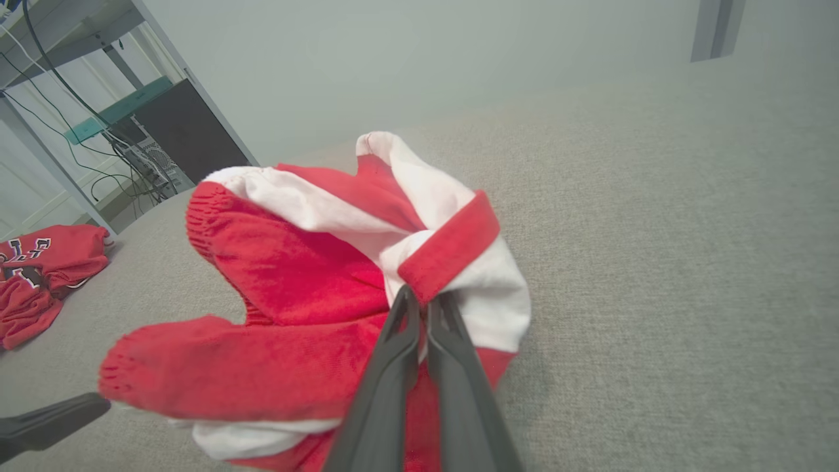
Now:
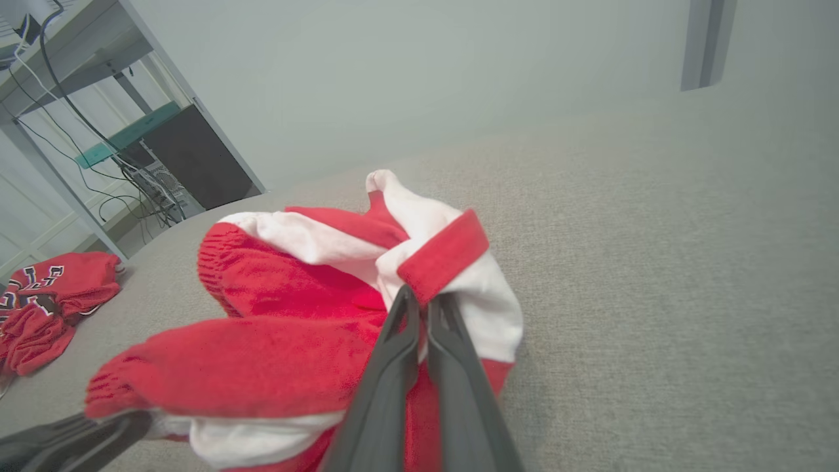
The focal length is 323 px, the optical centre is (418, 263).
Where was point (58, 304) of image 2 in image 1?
[45, 277]
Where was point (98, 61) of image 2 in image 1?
[86, 33]
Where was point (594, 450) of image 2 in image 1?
[607, 418]
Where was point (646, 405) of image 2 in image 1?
[663, 371]
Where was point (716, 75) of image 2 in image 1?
[728, 45]
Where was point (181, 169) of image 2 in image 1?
[174, 146]
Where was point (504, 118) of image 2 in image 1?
[507, 93]
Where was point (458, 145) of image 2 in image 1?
[460, 114]
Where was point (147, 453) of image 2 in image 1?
[134, 425]
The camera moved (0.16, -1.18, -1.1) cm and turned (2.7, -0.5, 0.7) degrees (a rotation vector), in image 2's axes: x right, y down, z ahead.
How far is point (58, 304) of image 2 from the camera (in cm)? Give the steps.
In image 1: (45, 277)
Lens distortion: too large to triangulate
Estimated depth ≈ 36.3 cm
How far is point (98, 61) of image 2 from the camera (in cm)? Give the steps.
In image 1: (86, 33)
Lens distortion: too large to triangulate
Estimated depth ≈ 106.7 cm
